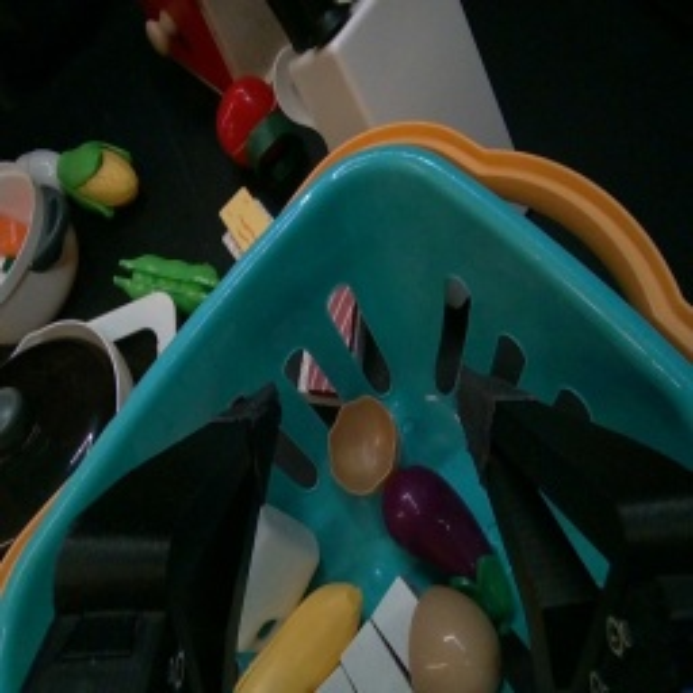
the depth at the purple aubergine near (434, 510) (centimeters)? 22.2 centimeters
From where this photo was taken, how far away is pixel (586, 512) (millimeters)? 80 millimeters
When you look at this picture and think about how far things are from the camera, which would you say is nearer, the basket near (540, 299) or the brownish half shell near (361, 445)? The basket
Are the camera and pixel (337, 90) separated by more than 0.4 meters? No
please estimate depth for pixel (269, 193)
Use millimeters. 346 millimeters
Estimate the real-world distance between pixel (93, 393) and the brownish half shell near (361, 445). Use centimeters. 17.5 centimeters
